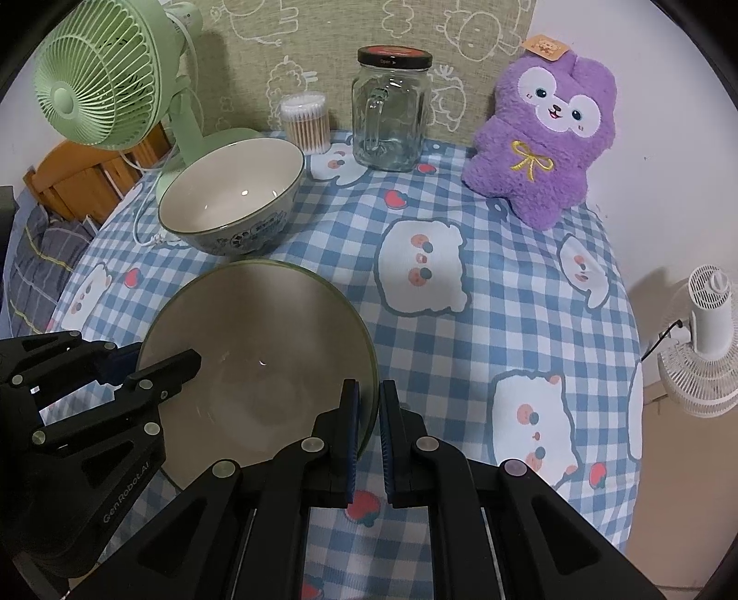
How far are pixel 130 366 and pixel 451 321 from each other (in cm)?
21.5

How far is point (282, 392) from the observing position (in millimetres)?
161

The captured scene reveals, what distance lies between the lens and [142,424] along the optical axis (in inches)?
3.15

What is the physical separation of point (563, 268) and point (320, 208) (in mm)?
251

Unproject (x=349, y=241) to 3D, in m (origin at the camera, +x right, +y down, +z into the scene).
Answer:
(-0.015, -0.066, 0.241)

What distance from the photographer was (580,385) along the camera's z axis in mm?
184

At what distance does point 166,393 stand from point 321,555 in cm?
13.6

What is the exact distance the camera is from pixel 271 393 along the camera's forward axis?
0.161 m

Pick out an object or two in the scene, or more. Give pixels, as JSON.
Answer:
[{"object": "white fan", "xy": [705, 341]}]

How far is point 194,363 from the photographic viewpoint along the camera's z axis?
5.63 inches

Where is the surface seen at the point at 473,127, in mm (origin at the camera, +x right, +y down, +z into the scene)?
(140, -247, 291)

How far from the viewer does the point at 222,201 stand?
224 millimetres

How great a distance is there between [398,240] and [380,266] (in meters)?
0.033

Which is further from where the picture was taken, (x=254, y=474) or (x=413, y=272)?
(x=413, y=272)

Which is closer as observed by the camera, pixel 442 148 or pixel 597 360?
pixel 597 360

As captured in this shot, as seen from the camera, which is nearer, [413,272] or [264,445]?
[264,445]

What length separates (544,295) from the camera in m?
0.220

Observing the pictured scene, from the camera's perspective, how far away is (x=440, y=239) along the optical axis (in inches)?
9.59
